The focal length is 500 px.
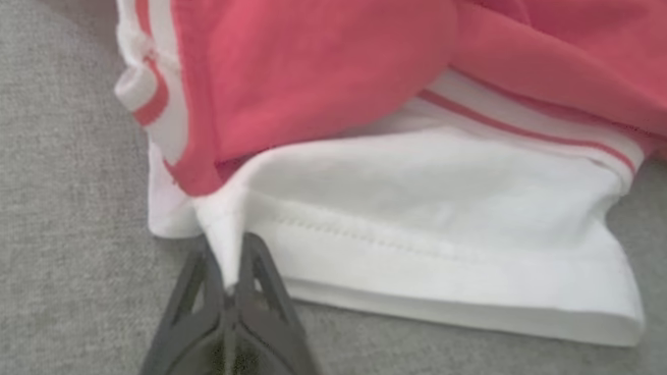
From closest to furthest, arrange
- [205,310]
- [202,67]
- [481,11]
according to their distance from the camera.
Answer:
1. [205,310]
2. [202,67]
3. [481,11]

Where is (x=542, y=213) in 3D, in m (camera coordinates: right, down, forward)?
(0.051, 0.007, 0.137)

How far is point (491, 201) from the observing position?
135mm

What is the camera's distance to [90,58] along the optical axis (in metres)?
0.139

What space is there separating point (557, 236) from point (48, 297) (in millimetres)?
121

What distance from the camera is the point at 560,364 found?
0.408 feet

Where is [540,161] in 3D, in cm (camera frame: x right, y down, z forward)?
(5.4, -0.7, 14.7)

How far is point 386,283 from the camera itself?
117mm

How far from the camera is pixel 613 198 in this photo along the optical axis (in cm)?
15.3

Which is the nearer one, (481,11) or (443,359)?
(443,359)

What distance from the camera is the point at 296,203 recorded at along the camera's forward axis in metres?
0.115

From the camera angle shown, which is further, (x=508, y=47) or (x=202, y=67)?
(x=508, y=47)

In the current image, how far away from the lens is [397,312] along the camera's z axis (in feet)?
0.387

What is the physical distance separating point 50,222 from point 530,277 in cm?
11.3

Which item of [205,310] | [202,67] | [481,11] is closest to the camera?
[205,310]

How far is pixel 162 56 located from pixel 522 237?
97mm

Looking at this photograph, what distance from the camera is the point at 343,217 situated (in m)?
0.120

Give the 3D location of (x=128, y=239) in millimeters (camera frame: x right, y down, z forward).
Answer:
(-46, 12, 105)

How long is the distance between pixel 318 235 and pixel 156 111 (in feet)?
0.149

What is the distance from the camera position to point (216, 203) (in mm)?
103

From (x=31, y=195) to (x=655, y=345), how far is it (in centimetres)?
15.6

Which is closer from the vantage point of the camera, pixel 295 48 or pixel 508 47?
pixel 295 48

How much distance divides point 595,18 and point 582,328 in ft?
0.301
